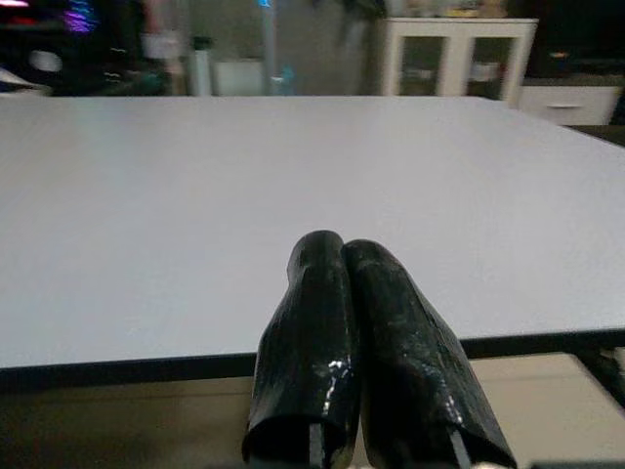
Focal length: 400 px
From the viewpoint of this photo, the point at (30, 357) is 183 millimetres away.
Ranking the point at (18, 55) and the point at (156, 328) by depth, the farther comes out as the point at (18, 55).
The distance between the lens and the point at (80, 334) is 196 millimetres.
In this image, the depth of the point at (153, 317) is roughly 208 millimetres.
